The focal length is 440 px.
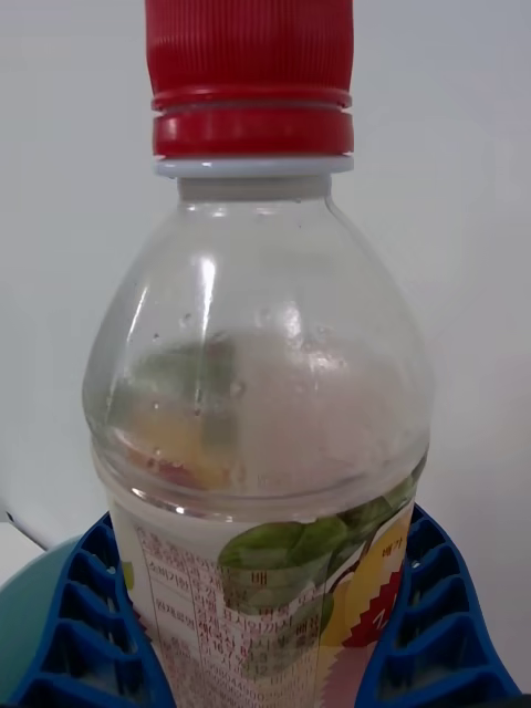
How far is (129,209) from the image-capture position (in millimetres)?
303

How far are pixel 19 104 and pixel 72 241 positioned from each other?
117mm

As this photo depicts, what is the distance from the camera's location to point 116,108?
0.285 metres

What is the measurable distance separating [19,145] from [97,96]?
0.120 m

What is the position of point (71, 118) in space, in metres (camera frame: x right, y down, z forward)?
(-0.139, -0.175, 0.315)

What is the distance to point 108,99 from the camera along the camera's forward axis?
11.28 inches

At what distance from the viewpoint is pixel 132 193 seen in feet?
0.975

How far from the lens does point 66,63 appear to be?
0.303 m

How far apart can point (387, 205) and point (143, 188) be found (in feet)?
0.547

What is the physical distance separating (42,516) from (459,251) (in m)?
0.708

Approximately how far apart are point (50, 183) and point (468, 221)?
1.058ft

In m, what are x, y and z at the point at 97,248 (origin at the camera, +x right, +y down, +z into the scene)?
(-0.128, -0.086, 0.341)

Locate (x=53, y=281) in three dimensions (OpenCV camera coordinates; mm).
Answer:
(-191, -70, 399)

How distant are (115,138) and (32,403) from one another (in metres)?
0.364

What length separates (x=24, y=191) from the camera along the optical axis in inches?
14.99

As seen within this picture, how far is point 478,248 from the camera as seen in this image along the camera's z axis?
0.614 ft

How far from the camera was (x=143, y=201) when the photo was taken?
29.3cm

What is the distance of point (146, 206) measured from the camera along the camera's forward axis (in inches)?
11.51
